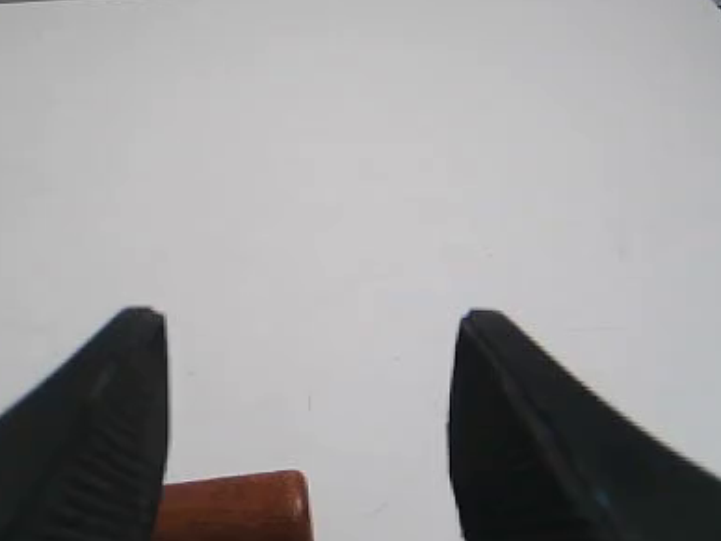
Using depth, how far is the spot at pixel x=469, y=39 from the spot at pixel x=326, y=448 (inches)? Reply in plain English.
Answer:
Straight-line distance, the spot at pixel x=469, y=39 to the spot at pixel x=326, y=448: 14 in.
Tell me the distance between the spot at pixel x=281, y=313 and the spot at pixel x=320, y=408. [inches] Answer in a sentence.
Answer:
The 3D distance between the spot at pixel x=281, y=313 and the spot at pixel x=320, y=408 comes to 2 in.
What is the distance between the camera and the spot at pixel x=530, y=385 (inches)? Answer in a sentence.
Answer:
The estimated depth of the spot at pixel x=530, y=385 from the camera is 4 in.
Depth-wise, the spot at pixel x=281, y=313 or the spot at pixel x=523, y=38: which comes first? Answer in a sentence.
Answer:
The nearer to the camera, of the spot at pixel x=281, y=313 and the spot at pixel x=523, y=38, is the spot at pixel x=281, y=313.
Is the spot at pixel x=320, y=408 less than 20 in from the camera?
Answer:
yes
The spot at pixel x=162, y=39 vs the spot at pixel x=326, y=448: how much deeper into the scene is the first (inches)? Answer in a sentence.
Answer:
How much farther the spot at pixel x=162, y=39 is than the spot at pixel x=326, y=448 from the camera: 11 in.
how far away is the spot at pixel x=469, y=39 from the camera in this shot
[inches] Answer in a sentence.
Answer:
The spot at pixel x=469, y=39 lies at roughly 24 in from the camera.
